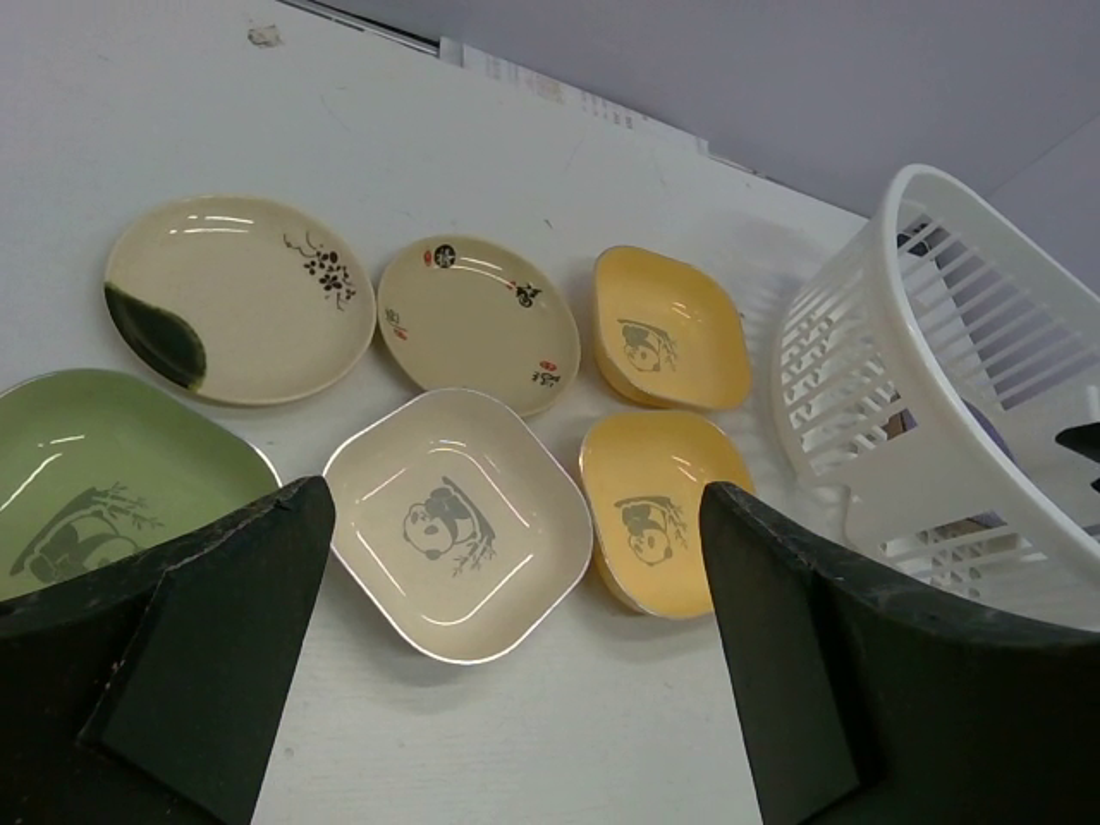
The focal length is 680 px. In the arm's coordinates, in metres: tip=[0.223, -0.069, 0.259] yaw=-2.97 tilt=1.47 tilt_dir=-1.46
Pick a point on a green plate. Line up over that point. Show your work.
Green plate: pixel (95, 473)
Spot straight below the gripper: (305, 686)
Error right in the image ≈ -0.121 m
Error up in the image ≈ 0.090 m
Image right, in the arm's axes = (cos(yaw), sin(yaw)) = (cos(-2.97), sin(-2.97)) = (-0.985, -0.171)
Image up, in the arm's axes = (-sin(yaw), cos(yaw)) = (0.171, -0.985)
Move = error right × image right + error up × image up = -0.121 × (-0.985, -0.171) + 0.090 × (0.171, -0.985) = (0.135, -0.068) m
New position = tip + move = (0.223, -0.069) + (0.135, -0.068) = (0.358, -0.137) m
Distance to move = √(0.135² + (-0.068)²) = 0.151 m
Lined up already (within 0.02 m)? 0.151 ≥ 0.02, so no
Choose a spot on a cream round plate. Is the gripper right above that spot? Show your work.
Cream round plate: pixel (226, 293)
Spot straight below the gripper: (305, 686)
Error right in the image ≈ -0.090 m
Error up in the image ≈ 0.219 m
Image right, in the arm's axes = (cos(yaw), sin(yaw)) = (cos(-2.97), sin(-2.97)) = (-0.985, -0.171)
Image up, in the arm's axes = (-sin(yaw), cos(yaw)) = (0.171, -0.985)
Move = error right × image right + error up × image up = -0.090 × (-0.985, -0.171) + 0.219 × (0.171, -0.985) = (0.126, -0.200) m
New position = tip + move = (0.223, -0.069) + (0.126, -0.200) = (0.349, -0.269) m
Distance to move = √(0.126² + (-0.200)²) = 0.236 m
Lined up (within 0.02 m)? 0.236 ≥ 0.02, so no
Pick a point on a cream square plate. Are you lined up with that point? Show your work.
Cream square plate: pixel (456, 525)
Spot straight below the gripper: (305, 686)
Error right in the image ≈ 0.071 m
Error up in the image ≈ 0.099 m
Image right, in the arm's axes = (cos(yaw), sin(yaw)) = (cos(-2.97), sin(-2.97)) = (-0.985, -0.171)
Image up, in the arm's axes = (-sin(yaw), cos(yaw)) = (0.171, -0.985)
Move = error right × image right + error up × image up = 0.071 × (-0.985, -0.171) + 0.099 × (0.171, -0.985) = (-0.053, -0.110) m
New position = tip + move = (0.223, -0.069) + (-0.053, -0.110) = (0.170, -0.179) m
Distance to move = √((-0.053)² + (-0.110)²) = 0.122 m
Lined up (within 0.02 m)? 0.122 ≥ 0.02, so no
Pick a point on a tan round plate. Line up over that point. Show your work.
Tan round plate: pixel (473, 317)
Spot straight below the gripper: (305, 686)
Error right in the image ≈ 0.069 m
Error up in the image ≈ 0.257 m
Image right, in the arm's axes = (cos(yaw), sin(yaw)) = (cos(-2.97), sin(-2.97)) = (-0.985, -0.171)
Image up, in the arm's axes = (-sin(yaw), cos(yaw)) = (0.171, -0.985)
Move = error right × image right + error up × image up = 0.069 × (-0.985, -0.171) + 0.257 × (0.171, -0.985) = (-0.024, -0.265) m
New position = tip + move = (0.223, -0.069) + (-0.024, -0.265) = (0.199, -0.334) m
Distance to move = √((-0.024)² + (-0.265)²) = 0.266 m
Lined up already (within 0.02 m)? 0.266 ≥ 0.02, so no
